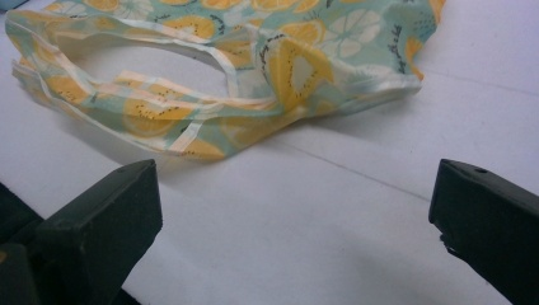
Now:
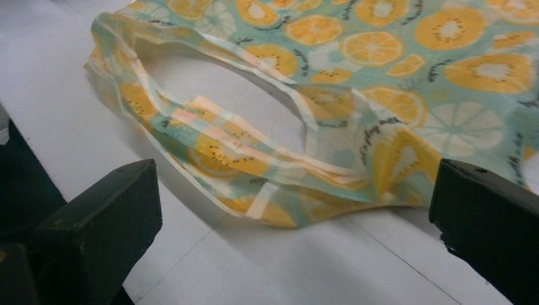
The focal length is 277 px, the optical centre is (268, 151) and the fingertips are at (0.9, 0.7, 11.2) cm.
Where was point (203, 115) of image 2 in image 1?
[129, 85]
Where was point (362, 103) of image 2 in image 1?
[255, 32]
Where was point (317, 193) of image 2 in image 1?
[234, 120]
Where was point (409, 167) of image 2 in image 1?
[311, 77]
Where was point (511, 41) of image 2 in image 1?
out of view
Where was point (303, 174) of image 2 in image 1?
[221, 108]
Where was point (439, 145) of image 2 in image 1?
[332, 51]
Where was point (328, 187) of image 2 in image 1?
[243, 112]
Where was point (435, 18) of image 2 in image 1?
out of view
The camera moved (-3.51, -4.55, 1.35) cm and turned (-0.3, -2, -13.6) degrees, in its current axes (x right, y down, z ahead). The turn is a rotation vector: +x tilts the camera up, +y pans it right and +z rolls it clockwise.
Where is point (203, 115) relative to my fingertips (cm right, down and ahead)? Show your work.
Match in image 1: (129, 85)
Lens distortion: small
With the camera's turn undone = (129, 85) rotated by (0.3, 2, 13.6) degrees = (160, 55)
Disparity in y = 55 - 115 = -60 px
Pixels from centre = 55 - 151 = -96 px
Depth = (focal length * move down - pixels from centre * move ahead) / disparity = (277 * (-4.55) - (-96) * 1.35) / (-60) = (-1260.35 - (-129.6)) / (-60) = -1130.75 / (-60) = 18.8 cm
Right of the camera = (x - centre x) * depth / focal length = (203 - 268) * 18.8 / 277 = -4.4 cm
Down from the camera = (y - centre y) * depth / focal length = (115 - 151) * 18.8 / 277 = -2.4 cm
From the fingertips = (right, down, depth) - fingertips = (-4.4, -2.4, 18.8) - (0.9, 0.7, 11.2) = (-5.3, -3.1, 7.6) cm
Is that point where the fingertips would close? no
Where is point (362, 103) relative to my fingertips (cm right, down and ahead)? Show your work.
Match in image 1: (255, 32)
Lens distortion: small
With the camera's turn undone = (255, 32) rotated by (0.3, 2, 13.6) degrees = (293, 32)
Disparity in y = 32 - 103 = -71 px
Pixels from centre = 32 - 151 = -119 px
Depth = (focal length * move down - pixels from centre * move ahead) / disparity = (277 * (-4.55) - (-119) * 1.35) / (-71) = (-1260.35 - (-160.65)) / (-71) = -1099.7 / (-71) = 15.5 cm
Right of the camera = (x - centre x) * depth / focal length = (362 - 268) * 15.5 / 277 = 5.3 cm
Down from the camera = (y - centre y) * depth / focal length = (103 - 151) * 15.5 / 277 = -2.7 cm
From the fingertips = (right, down, depth) - fingertips = (5.3, -2.7, 15.5) - (0.9, 0.7, 11.2) = (4.4, -3.4, 4.3) cm
Is that point where the fingertips would close? no
